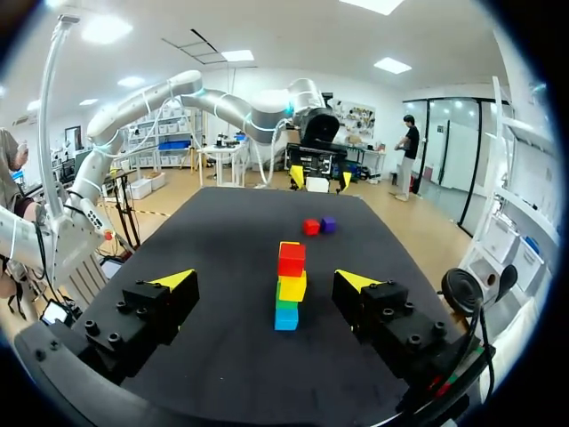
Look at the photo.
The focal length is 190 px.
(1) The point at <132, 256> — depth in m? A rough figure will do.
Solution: 0.3
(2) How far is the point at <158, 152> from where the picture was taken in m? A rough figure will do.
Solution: 4.0
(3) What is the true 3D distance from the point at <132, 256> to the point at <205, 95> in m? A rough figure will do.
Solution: 0.6
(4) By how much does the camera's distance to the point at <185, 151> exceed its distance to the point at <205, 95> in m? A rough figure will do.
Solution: 3.6
